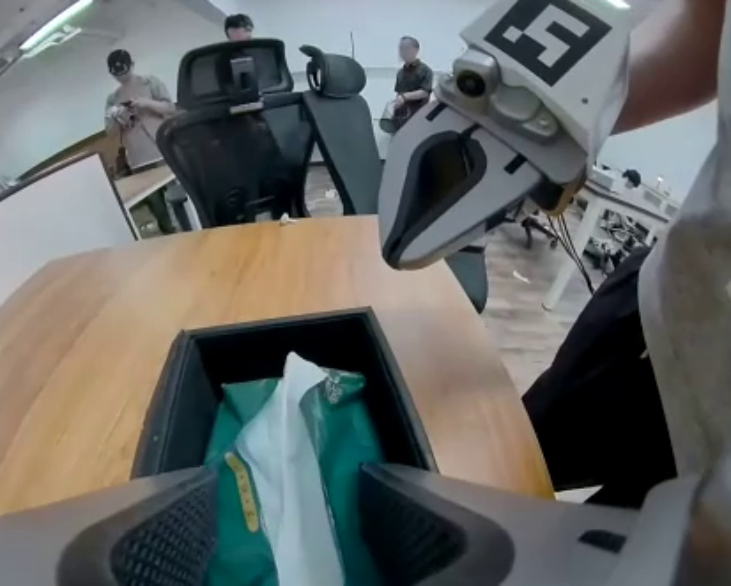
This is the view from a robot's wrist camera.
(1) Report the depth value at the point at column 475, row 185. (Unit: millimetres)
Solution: 165 mm.
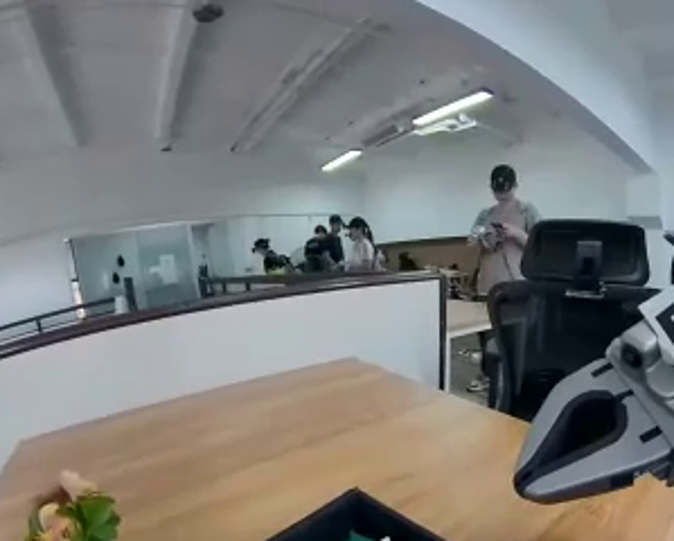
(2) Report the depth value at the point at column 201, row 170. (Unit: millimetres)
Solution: 5863 mm.
